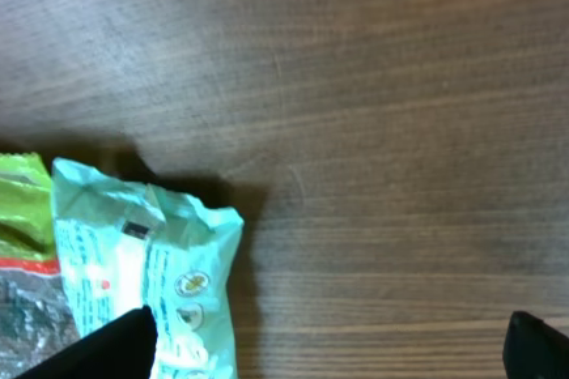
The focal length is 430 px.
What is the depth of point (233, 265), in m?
0.190
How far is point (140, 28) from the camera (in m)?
0.163
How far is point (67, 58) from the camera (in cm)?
17.4
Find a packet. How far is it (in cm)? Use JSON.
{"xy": [145, 243], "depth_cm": 15.6}
